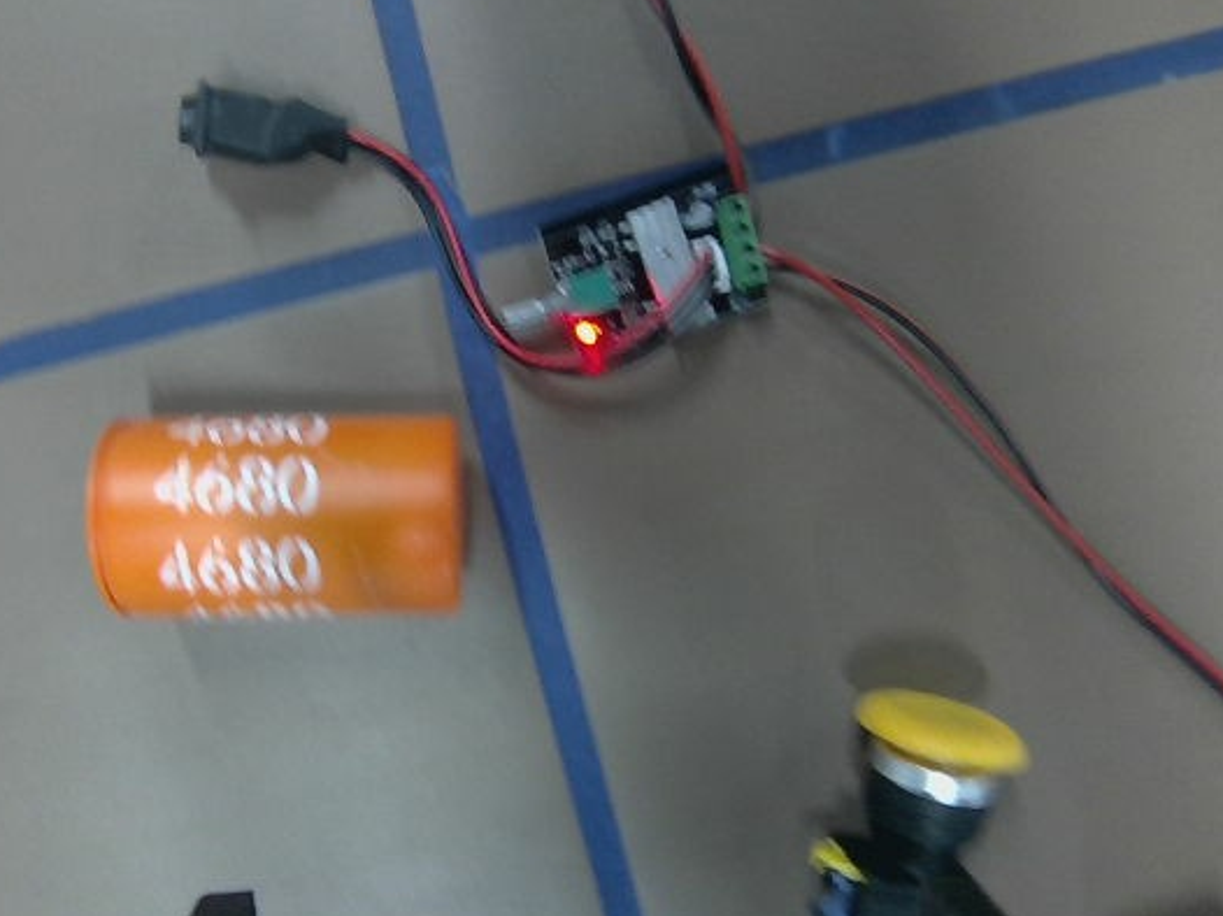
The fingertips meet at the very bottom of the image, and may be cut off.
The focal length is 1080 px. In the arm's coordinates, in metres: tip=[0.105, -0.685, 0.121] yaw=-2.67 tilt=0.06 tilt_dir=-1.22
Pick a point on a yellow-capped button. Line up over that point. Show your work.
Yellow-capped button: at (935, 731)
Going straight down, the gripper lands at: (542, 716)
Offset right in the picture ≈ 0.092 m
Offset up in the picture ≈ 0.002 m
Picture right, in the arm's axes = (cos(yaw), sin(yaw)) = (cos(-2.67), sin(-2.67)) = (-0.891, -0.454)
Picture up, in the arm's axes = (-sin(yaw), cos(yaw)) = (0.454, -0.891)
Move = offset right × picture right + offset up × picture up = 0.092 × (-0.891, -0.454) + 0.002 × (0.454, -0.891) = (-0.081, -0.044) m
Goal = tip + move = (0.105, -0.685) + (-0.081, -0.044) = (0.024, -0.729) m
Distance to move = √((-0.081)² + (-0.044)²) = 0.092 m
Lined up to begin with (within 0.02 m)? 0.092 ≥ 0.02, so no
